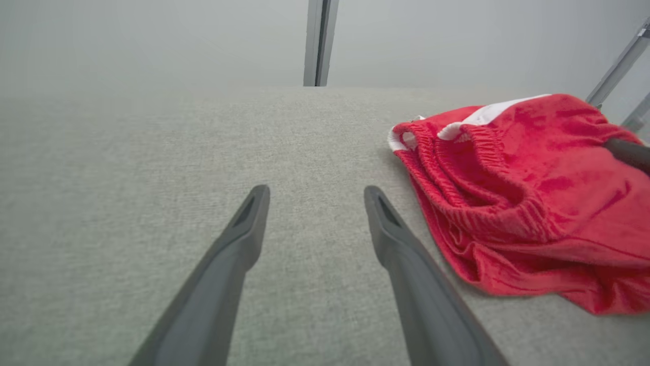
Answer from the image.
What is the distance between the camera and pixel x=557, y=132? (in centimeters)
18.7 cm.

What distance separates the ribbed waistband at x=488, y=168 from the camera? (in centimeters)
15.4 cm.

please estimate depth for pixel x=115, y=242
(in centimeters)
12.6 cm.

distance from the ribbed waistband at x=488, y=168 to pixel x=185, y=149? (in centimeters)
21.2 cm.

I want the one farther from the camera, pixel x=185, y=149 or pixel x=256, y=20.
Pixel x=256, y=20.

